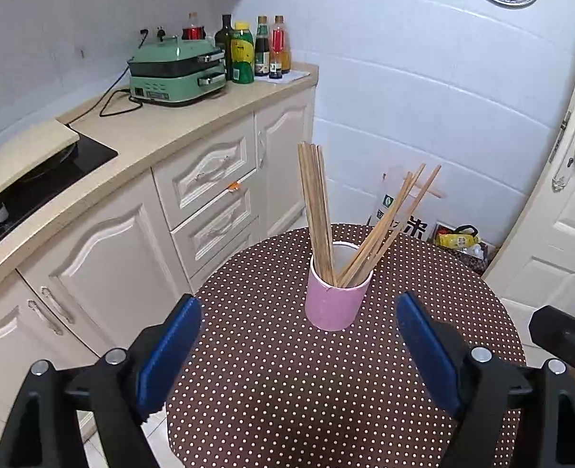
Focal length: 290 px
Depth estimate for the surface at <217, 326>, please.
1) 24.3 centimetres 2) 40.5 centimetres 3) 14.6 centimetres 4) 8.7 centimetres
2) 40.5 centimetres
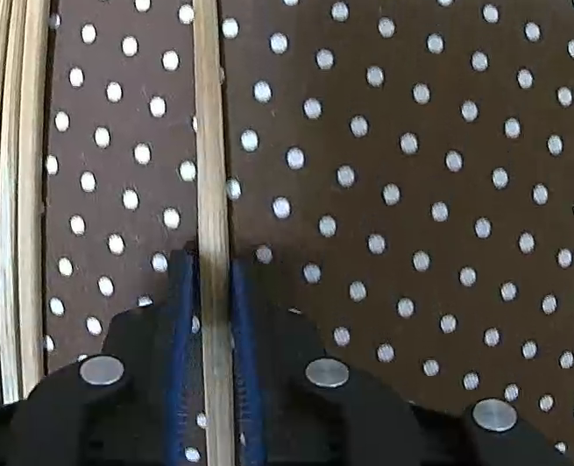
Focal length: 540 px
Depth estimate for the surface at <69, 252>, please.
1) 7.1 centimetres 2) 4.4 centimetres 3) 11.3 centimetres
3) 11.3 centimetres
